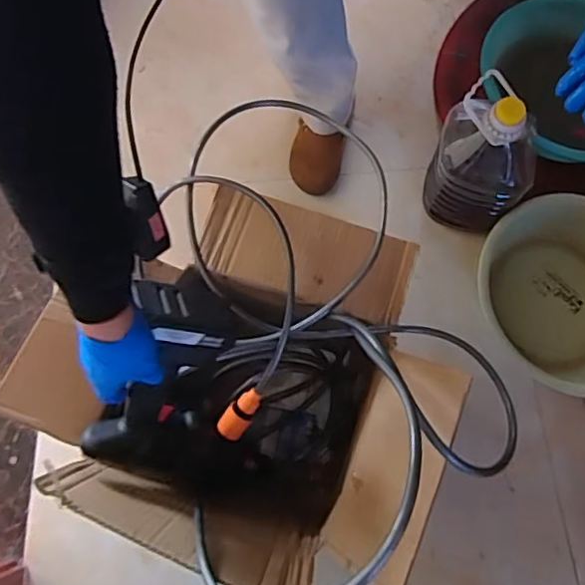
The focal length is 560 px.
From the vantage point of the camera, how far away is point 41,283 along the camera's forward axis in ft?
3.410

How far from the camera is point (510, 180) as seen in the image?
77.1cm

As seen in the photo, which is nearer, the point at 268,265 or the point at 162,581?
the point at 268,265

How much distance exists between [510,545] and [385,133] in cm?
70.8

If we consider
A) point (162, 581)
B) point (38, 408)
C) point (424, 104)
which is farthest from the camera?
point (424, 104)

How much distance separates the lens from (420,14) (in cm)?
109.5

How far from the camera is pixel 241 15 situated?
3.416 ft

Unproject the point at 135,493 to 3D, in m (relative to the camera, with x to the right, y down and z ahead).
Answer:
(-0.166, 0.204, 0.711)

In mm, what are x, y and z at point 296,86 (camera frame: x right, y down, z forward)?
(8, -342, 866)

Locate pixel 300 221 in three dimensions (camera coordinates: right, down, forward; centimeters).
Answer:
(1.5, -10.5, 75.9)

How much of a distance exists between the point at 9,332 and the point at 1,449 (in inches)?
6.98

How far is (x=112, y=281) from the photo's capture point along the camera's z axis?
459 mm

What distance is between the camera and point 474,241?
99.1 centimetres

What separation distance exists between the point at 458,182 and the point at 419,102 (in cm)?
32.9

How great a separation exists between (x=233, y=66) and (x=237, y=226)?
1.527 ft

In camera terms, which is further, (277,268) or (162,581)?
(162,581)

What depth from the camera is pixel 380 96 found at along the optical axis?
3.489 feet

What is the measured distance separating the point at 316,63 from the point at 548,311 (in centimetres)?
58.0

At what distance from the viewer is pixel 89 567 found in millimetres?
951

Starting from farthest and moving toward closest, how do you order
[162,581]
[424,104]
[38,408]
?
1. [424,104]
2. [162,581]
3. [38,408]

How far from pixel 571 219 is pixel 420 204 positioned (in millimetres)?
270

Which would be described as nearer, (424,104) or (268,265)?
(268,265)

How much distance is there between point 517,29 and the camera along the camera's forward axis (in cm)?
94.0
